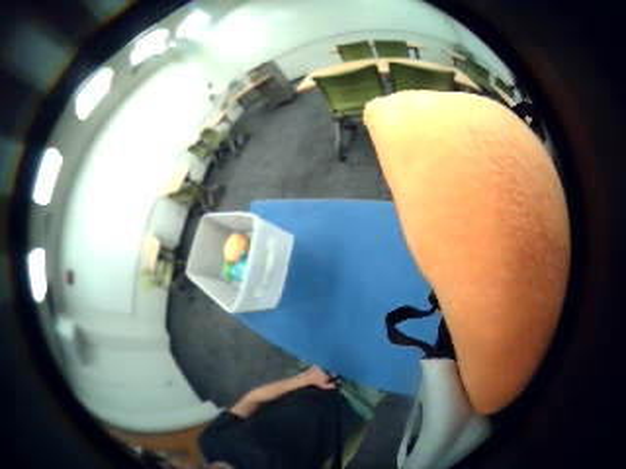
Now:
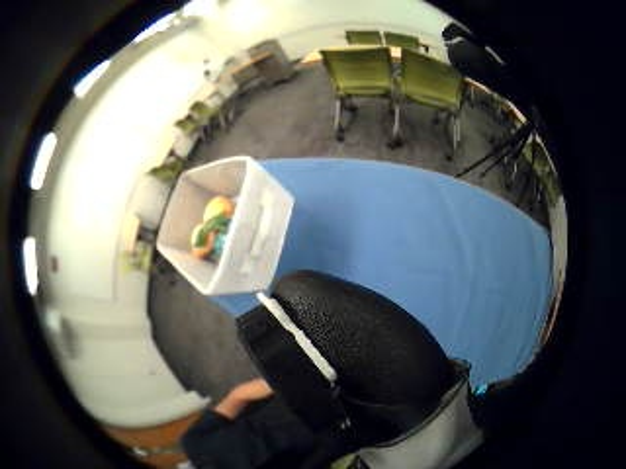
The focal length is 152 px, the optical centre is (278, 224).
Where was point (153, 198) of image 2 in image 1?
[171, 220]
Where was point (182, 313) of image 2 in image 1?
[201, 329]
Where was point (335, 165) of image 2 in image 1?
[326, 206]
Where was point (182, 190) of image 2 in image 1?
[205, 228]
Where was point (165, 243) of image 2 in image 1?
[195, 271]
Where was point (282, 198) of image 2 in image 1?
[283, 241]
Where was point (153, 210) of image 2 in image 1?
[172, 231]
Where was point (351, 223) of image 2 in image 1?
[337, 257]
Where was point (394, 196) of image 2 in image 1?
[373, 233]
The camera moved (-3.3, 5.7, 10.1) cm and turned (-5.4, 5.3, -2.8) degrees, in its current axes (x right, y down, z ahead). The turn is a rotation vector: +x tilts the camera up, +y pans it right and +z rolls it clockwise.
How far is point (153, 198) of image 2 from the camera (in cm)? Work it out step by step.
Match in image 1: (171, 220)
Lens distortion: too large to triangulate
Estimated depth ≈ 208.7 cm
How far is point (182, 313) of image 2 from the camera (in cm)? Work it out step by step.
Match in image 1: (201, 329)
Lens distortion: too large to triangulate
Estimated depth ≈ 147.1 cm
